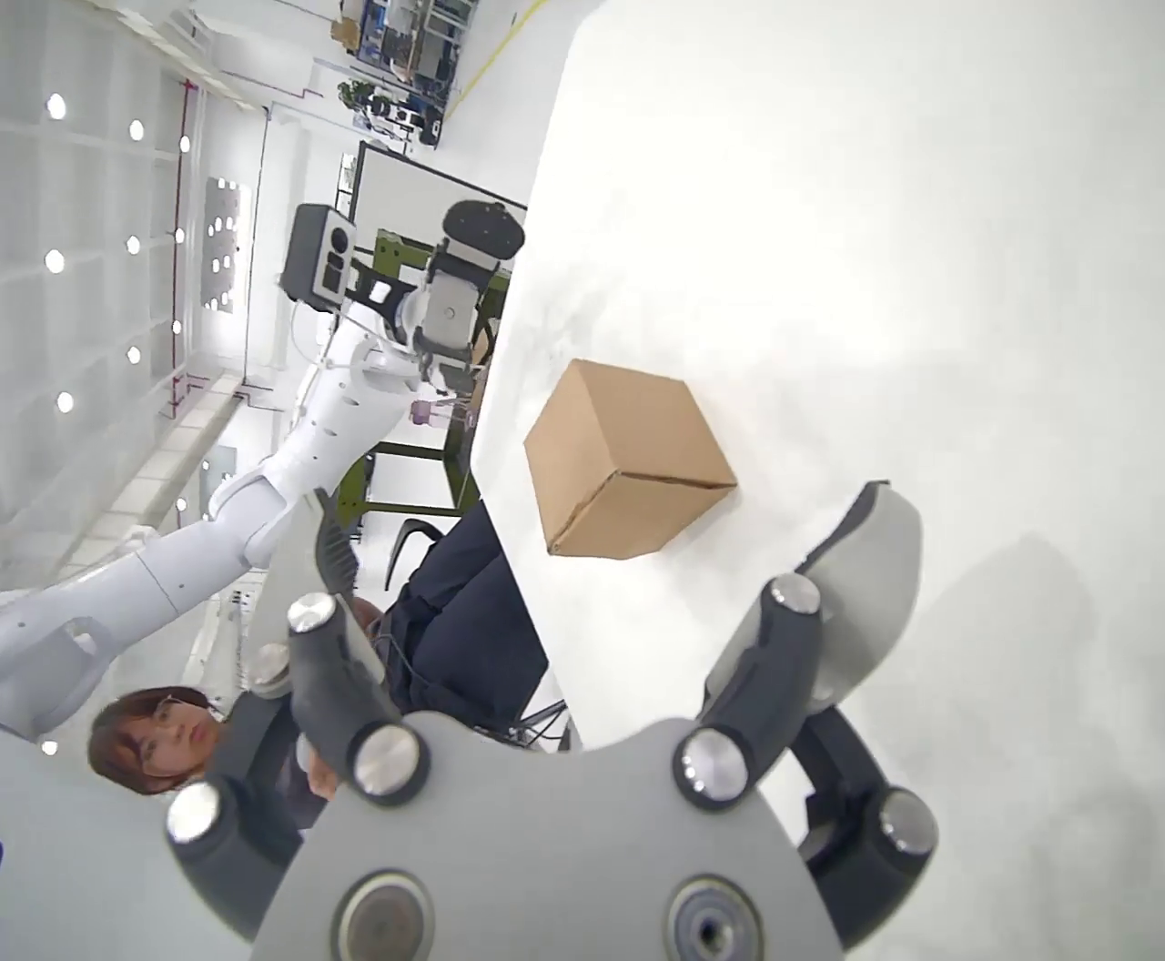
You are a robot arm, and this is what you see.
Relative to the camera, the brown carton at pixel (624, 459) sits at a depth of 20.8 cm.
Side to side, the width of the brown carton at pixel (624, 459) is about 10.9 cm.
